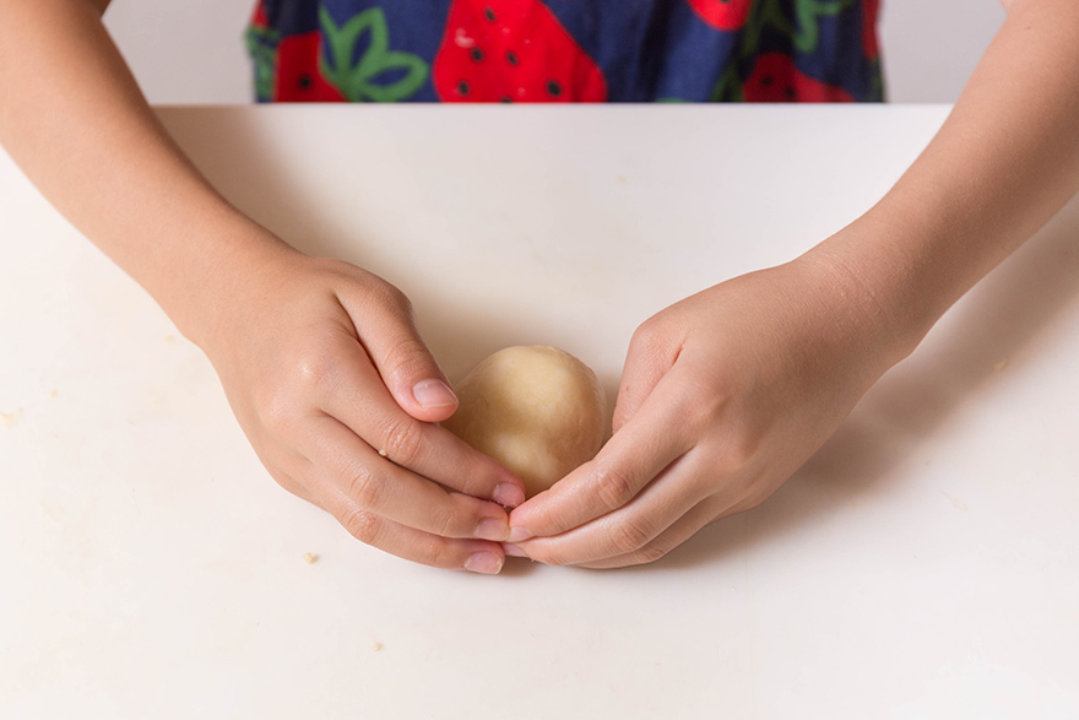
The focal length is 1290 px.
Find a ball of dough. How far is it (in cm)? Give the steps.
Location: (532, 412)
Opposite edges: (456, 391), (606, 433)
Span in pixels = sqrt((606 - 456)^2 + (433 - 391)^2) = 156 px
Actual span: about 5.0 cm
Distance from the camera = focal length * actual span / span in pixels = 1290 * 5.0 / 156 = 41.3 cm
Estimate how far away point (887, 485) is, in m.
0.419
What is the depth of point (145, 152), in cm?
45.8
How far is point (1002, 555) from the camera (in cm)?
40.2
